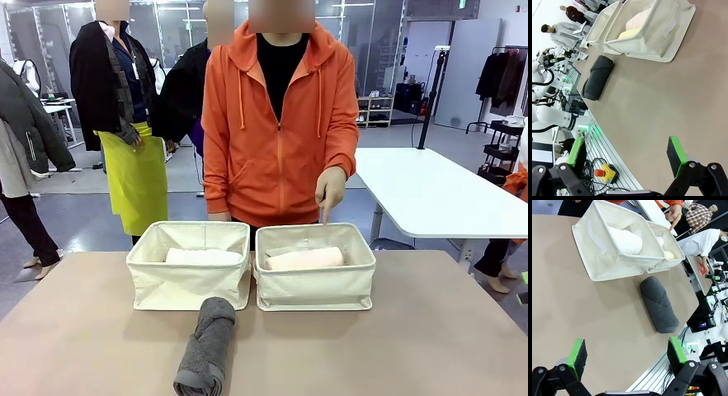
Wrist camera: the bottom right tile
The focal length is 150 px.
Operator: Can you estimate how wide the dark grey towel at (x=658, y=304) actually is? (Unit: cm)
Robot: 9.0 cm
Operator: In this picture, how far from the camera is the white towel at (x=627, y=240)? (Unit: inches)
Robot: 19.6 in
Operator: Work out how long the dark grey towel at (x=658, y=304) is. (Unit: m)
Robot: 0.215 m
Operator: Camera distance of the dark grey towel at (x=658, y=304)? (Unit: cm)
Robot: 51.3 cm
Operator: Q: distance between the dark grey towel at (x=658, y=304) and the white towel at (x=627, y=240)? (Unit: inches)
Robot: 10.0 in
